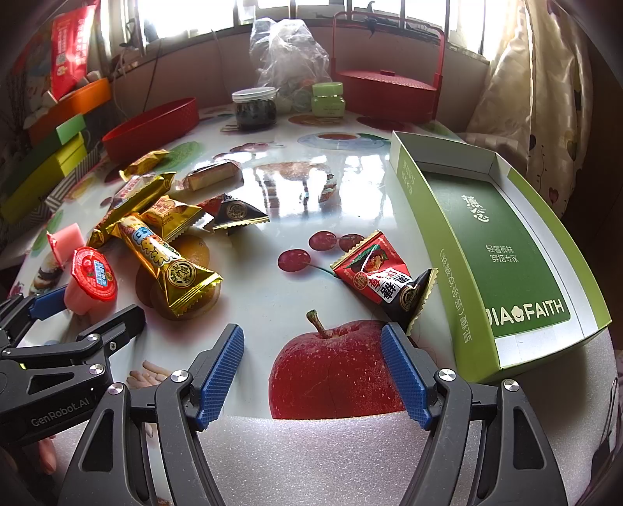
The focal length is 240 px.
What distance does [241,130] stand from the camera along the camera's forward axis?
1.065 ft

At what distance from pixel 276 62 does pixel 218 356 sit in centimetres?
46.2

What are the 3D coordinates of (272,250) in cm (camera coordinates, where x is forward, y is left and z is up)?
(16.2, 2.6, 1.0)

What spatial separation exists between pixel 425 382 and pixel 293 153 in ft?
0.86

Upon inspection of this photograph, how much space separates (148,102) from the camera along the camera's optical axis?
0.44 m

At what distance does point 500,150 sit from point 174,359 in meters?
0.73

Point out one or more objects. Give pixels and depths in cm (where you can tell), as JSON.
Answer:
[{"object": "red handled basket", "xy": [386, 84], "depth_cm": 31.2}, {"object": "open green cardboard box", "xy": [518, 249]}, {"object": "glossy white tablecloth", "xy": [312, 187], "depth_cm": 20.8}]

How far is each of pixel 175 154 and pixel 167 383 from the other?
340 millimetres

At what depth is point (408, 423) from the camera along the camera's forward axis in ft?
0.29

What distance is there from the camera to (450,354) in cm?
11.1

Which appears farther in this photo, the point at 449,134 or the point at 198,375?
the point at 449,134

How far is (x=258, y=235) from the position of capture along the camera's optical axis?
0.560 ft

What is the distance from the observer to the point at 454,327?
0.11 meters

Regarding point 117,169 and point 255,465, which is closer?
point 255,465

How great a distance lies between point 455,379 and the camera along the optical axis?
66 mm

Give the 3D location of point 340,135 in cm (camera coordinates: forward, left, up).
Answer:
(29.5, -4.0, 17.8)

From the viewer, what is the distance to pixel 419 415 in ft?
0.21

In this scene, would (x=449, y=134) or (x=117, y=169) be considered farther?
(x=449, y=134)
